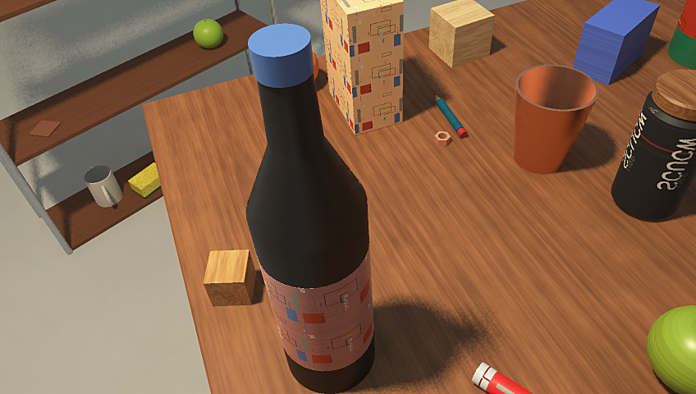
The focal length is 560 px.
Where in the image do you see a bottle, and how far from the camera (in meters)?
(309, 223), 0.316 meters

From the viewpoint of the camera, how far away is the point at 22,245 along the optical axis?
4.966 feet

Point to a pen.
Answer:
(451,116)

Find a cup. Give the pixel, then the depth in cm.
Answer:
(547, 126), 55.9 cm

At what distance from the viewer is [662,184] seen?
1.712 feet

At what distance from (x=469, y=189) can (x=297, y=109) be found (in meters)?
0.365

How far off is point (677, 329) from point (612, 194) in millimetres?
194

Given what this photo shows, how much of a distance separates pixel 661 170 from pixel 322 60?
46.6cm

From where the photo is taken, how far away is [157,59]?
1.530 m

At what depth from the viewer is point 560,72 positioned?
23.39 inches

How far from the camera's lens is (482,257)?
54.3 centimetres

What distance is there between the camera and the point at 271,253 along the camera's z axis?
1.093ft

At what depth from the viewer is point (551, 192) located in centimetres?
59.7

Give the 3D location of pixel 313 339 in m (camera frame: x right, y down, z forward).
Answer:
(-0.025, 0.100, 0.395)

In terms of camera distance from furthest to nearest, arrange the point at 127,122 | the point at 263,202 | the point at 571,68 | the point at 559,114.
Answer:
the point at 127,122
the point at 571,68
the point at 559,114
the point at 263,202

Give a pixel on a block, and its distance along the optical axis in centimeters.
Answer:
(615, 38), 67.9 centimeters

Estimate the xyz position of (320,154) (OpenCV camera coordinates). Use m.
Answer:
(-0.015, -0.023, 0.307)

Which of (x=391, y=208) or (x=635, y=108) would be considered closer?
(x=391, y=208)

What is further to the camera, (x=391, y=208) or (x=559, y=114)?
(x=391, y=208)

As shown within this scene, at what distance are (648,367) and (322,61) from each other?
0.554 m

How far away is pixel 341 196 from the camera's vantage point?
0.322 m
